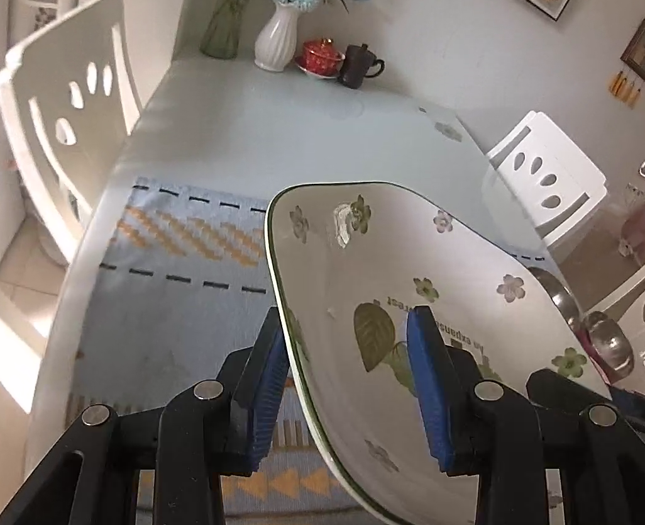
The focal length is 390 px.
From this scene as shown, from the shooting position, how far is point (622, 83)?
96.9 centimetres

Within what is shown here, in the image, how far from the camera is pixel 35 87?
1.036 ft

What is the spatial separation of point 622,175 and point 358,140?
1.435 m

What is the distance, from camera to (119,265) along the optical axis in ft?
1.168

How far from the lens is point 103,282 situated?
13.26 inches

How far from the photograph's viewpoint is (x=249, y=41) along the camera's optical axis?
2.547 ft

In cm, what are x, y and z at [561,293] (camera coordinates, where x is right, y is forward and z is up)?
(34.5, 48.7, -5.4)

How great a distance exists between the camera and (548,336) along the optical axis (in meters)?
0.178

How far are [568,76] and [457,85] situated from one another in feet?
1.365

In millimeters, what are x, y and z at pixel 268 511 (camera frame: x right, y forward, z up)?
(-45, 259, -198)

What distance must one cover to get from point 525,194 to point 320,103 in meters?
0.550

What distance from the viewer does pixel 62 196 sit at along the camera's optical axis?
1.329 ft

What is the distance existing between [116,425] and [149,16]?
0.792 meters

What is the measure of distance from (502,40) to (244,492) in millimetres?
1151

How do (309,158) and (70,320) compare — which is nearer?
(70,320)

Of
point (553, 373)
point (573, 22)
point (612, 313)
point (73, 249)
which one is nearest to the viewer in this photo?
point (553, 373)

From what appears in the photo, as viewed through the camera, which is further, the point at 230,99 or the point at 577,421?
the point at 230,99

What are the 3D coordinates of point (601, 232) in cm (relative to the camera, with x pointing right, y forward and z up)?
(250.5, 281.6, 19.9)

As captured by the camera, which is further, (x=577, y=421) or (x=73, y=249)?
(x=73, y=249)

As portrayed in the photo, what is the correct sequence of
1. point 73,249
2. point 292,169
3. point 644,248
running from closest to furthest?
point 73,249, point 292,169, point 644,248

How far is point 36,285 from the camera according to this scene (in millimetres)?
1006

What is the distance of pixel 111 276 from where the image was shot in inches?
13.57

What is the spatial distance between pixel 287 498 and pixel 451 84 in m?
1.063
